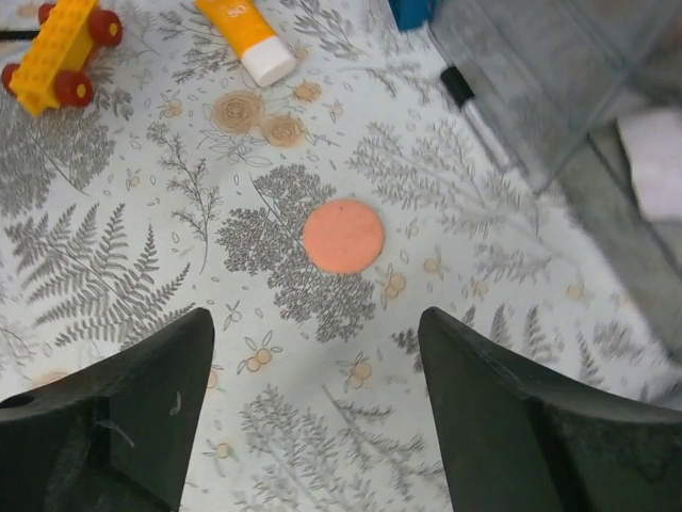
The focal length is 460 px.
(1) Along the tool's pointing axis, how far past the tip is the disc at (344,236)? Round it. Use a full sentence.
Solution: Along where the gripper points, the separation between its tips and the disc at (344,236) is 0.12 meters.
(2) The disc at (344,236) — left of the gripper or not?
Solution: no
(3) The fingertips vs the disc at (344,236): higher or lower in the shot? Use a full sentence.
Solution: In the shot, the fingertips appear lower than the disc at (344,236).
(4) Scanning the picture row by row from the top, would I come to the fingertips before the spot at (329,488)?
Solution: Yes.
